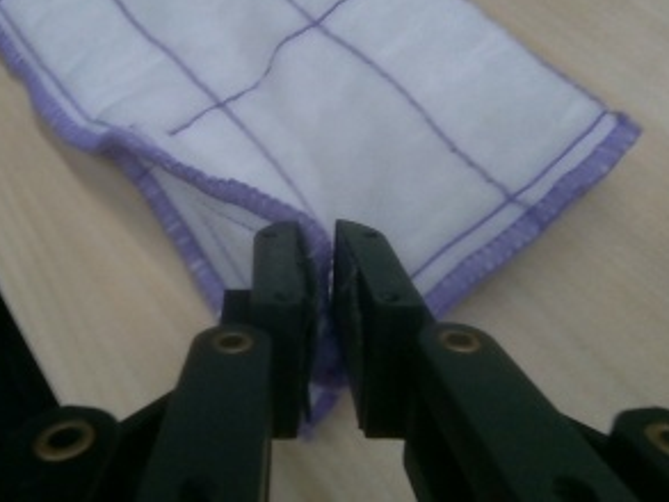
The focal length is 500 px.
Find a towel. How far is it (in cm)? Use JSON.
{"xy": [295, 85], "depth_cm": 16.5}
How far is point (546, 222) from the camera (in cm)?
13.7
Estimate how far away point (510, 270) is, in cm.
13.5
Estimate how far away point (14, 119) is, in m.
0.166
